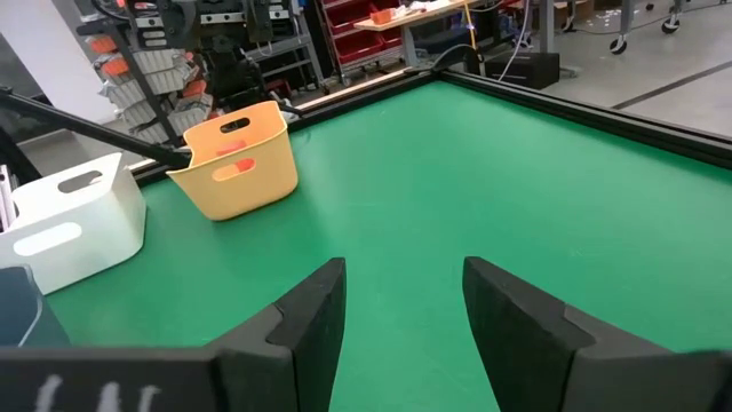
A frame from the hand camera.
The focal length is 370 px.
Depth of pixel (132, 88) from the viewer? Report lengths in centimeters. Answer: 216.9 centimeters.
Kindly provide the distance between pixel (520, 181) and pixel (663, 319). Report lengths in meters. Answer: My estimate is 0.175 meters.
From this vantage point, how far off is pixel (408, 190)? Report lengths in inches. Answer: Around 15.6 inches.
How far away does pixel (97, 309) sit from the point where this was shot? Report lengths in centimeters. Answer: Roughly 35.7 centimeters from the viewpoint.
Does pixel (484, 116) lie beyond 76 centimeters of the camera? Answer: No
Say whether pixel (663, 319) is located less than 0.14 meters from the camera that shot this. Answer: No
